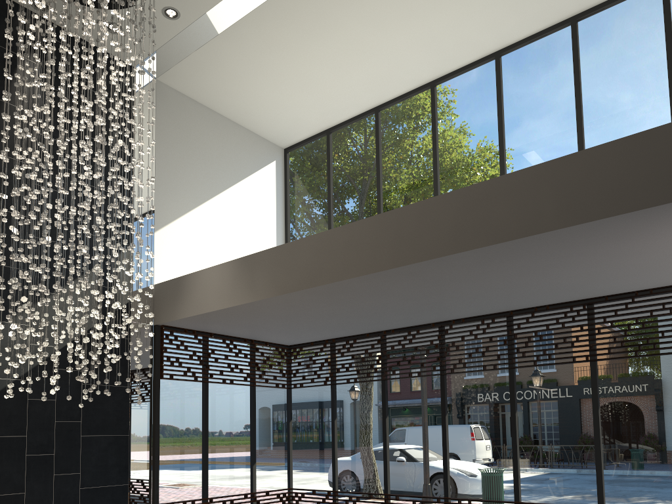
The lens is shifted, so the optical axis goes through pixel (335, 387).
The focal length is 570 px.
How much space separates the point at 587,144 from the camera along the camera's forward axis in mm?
6013

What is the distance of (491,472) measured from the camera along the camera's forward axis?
255 inches

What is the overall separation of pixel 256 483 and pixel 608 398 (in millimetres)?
4640

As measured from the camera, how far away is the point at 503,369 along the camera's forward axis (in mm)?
6431

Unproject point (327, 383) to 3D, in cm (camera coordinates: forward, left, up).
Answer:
(809, 12, 6)

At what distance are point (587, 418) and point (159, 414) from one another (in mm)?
4799

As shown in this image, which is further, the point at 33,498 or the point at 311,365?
the point at 311,365

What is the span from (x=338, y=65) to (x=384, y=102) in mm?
1004

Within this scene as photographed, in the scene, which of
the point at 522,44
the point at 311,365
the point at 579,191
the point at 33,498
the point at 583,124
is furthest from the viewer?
the point at 311,365

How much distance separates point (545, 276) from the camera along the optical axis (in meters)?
5.01

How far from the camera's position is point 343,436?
7.86 meters

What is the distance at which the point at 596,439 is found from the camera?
5770 millimetres

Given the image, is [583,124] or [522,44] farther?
[522,44]

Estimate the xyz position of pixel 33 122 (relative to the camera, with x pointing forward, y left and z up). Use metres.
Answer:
(4.88, 2.61, 2.29)

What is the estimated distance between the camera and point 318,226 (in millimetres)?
8371

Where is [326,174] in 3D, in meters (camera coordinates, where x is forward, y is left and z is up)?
(8.33, 0.14, 3.14)

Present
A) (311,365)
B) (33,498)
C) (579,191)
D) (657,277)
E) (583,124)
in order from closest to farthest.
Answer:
(579,191) → (657,277) → (33,498) → (583,124) → (311,365)

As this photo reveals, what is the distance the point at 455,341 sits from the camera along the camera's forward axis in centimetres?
677

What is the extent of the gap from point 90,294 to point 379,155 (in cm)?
420

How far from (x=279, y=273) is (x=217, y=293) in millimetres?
941

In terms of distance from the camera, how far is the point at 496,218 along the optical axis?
414 centimetres

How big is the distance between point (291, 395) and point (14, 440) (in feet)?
12.8

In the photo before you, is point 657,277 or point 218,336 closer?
point 657,277
